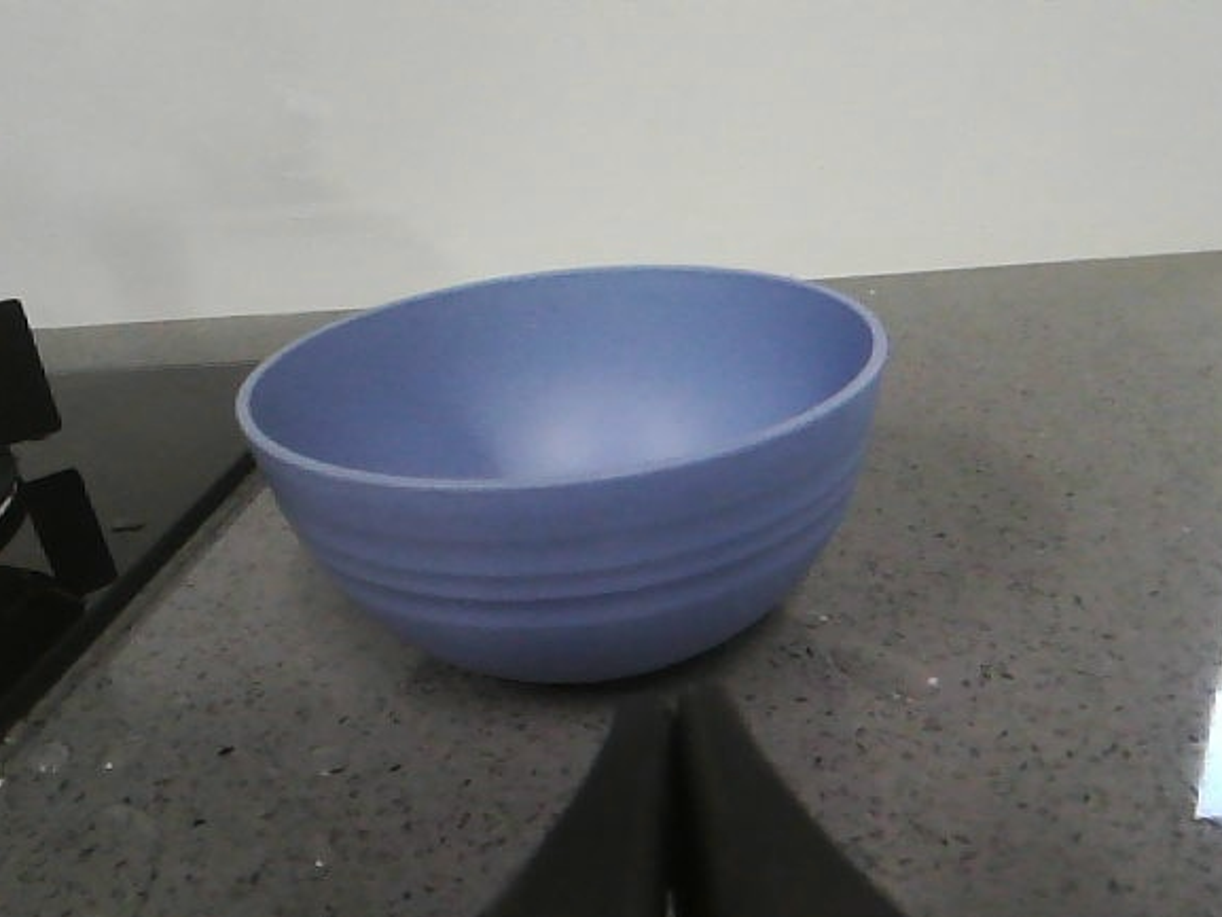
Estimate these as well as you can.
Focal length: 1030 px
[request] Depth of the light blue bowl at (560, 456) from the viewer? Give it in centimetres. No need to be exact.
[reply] Roughly 32 centimetres
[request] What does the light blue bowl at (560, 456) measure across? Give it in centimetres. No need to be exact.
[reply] Roughly 12 centimetres
